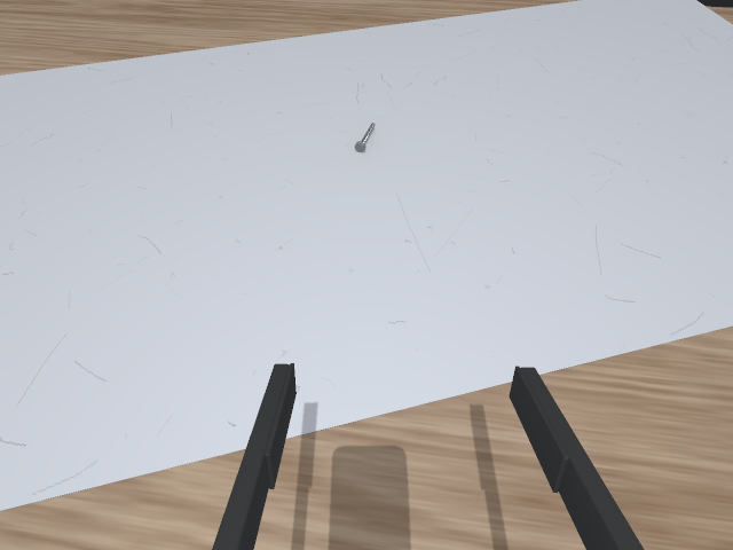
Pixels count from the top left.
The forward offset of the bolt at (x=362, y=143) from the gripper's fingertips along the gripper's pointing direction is 180 millimetres.
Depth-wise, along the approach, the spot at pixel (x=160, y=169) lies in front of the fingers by 171 millimetres.
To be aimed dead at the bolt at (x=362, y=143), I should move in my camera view up.
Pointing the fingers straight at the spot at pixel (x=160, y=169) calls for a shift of 148 millimetres left and 33 millimetres up.
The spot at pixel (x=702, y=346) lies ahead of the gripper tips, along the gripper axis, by 65 millimetres.
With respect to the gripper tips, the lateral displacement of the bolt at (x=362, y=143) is 14 millimetres left.
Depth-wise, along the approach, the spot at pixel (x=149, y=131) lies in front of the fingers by 204 millimetres.
